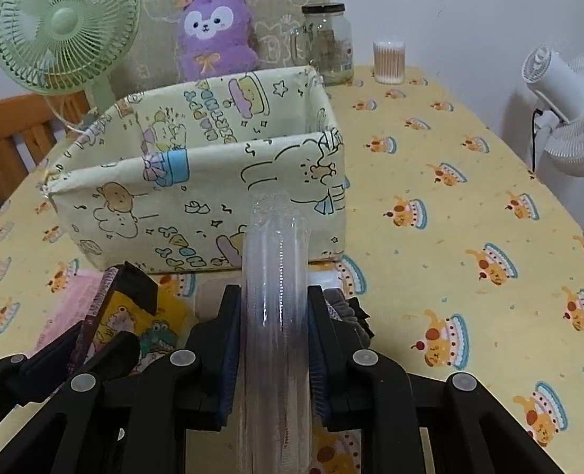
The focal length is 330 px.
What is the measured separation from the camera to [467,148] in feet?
1.060

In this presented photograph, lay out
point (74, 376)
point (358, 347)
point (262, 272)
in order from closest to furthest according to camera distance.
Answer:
1. point (74, 376)
2. point (358, 347)
3. point (262, 272)

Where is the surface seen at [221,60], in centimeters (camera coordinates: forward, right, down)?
(47.1, -11.3, -28.9)

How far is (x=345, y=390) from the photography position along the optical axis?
0.238 feet

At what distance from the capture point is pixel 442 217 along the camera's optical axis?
0.248m

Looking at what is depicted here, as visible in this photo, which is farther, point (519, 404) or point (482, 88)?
point (482, 88)

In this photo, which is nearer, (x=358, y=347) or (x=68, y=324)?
(x=358, y=347)

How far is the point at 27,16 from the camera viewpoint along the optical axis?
23.2cm

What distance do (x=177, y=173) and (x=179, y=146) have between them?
0.160 metres

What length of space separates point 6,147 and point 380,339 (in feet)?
3.240

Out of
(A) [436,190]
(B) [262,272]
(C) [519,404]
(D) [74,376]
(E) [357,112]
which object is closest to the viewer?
(D) [74,376]

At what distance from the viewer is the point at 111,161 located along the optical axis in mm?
249

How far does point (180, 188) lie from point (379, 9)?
1.887 ft

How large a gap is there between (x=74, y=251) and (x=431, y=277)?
1.008ft

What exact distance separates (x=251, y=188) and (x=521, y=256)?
0.676 ft

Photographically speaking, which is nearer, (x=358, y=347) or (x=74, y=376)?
(x=74, y=376)

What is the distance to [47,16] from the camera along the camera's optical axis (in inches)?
9.67

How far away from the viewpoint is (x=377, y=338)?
0.181 meters

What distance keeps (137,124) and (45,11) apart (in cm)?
22.4

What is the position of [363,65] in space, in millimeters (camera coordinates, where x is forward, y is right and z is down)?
(582, 149, -341)

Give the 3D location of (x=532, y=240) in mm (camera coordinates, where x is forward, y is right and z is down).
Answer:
(215, 198, 7)

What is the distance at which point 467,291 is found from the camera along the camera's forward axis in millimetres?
195

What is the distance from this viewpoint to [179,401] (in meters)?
0.066
